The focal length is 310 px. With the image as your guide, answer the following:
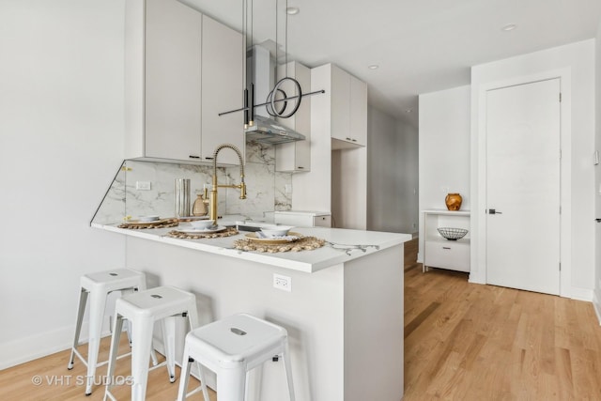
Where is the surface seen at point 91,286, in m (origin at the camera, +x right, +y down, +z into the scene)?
(-1.20, 0.50, 1.78)

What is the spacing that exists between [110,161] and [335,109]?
8.14 ft

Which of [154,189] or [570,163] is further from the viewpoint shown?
[570,163]

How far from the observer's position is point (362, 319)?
1314mm

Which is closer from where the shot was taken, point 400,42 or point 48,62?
point 48,62

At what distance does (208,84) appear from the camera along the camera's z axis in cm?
271

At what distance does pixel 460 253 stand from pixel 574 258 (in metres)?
1.12

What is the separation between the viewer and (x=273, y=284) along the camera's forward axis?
143 centimetres

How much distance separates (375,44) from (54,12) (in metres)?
2.73

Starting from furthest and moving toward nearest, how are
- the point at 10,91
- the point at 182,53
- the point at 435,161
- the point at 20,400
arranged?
the point at 435,161 > the point at 182,53 > the point at 10,91 > the point at 20,400

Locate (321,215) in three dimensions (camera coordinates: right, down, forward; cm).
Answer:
(24, 17, 357)

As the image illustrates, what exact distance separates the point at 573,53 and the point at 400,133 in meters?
3.50

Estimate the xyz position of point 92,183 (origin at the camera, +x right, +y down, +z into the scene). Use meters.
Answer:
(-1.57, -0.13, 2.33)

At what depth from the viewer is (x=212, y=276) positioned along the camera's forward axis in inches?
68.6

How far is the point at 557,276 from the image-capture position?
3.27 meters

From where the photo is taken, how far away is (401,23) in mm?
2848

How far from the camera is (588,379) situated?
1789 millimetres

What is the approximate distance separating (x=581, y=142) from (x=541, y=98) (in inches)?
24.0

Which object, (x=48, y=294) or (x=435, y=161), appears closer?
(x=48, y=294)

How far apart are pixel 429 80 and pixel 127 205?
13.0ft

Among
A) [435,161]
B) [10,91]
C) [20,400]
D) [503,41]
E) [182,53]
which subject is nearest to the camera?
[20,400]

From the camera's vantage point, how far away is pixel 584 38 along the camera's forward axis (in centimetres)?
307

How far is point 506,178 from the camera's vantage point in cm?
355
